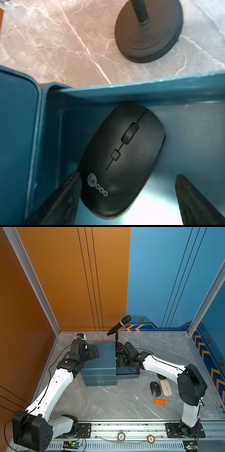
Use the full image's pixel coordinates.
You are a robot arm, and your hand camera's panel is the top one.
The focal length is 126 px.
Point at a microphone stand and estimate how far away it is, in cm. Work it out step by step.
Location: (147, 33)
Edges: (114, 31), (181, 31)
Apparent size = 181 - 114 = 67 px
True size: about 11.1 cm
Distance from the camera = focal length * true size / apparent size = 126 * 11.1 / 67 = 20.9 cm
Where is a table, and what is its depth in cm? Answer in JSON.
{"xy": [50, 39], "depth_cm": 31.5}
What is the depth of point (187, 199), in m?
0.08
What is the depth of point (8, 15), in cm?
40.9
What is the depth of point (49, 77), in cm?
30.1
